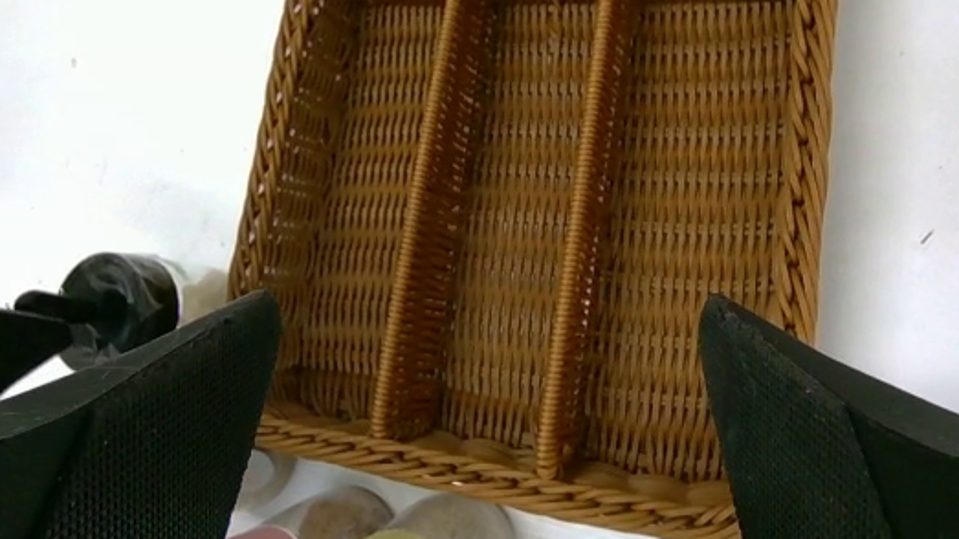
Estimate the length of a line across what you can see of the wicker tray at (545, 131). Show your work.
Real span: about 29.1 cm
Edges: (263, 123), (825, 167)
Apparent span = sqrt((825 - 263)^2 + (167 - 123)^2) = 564 px
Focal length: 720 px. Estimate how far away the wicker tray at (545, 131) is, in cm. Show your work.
Distance from the camera = focal length * real span / apparent span = 720 * 29.1 / 564 = 37.1 cm
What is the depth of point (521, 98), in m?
0.41
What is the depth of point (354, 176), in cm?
44.1
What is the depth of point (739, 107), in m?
0.37
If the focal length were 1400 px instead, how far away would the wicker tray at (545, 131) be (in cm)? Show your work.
Distance from the camera = focal length * real span / apparent span = 1400 * 29.1 / 564 = 72.2 cm
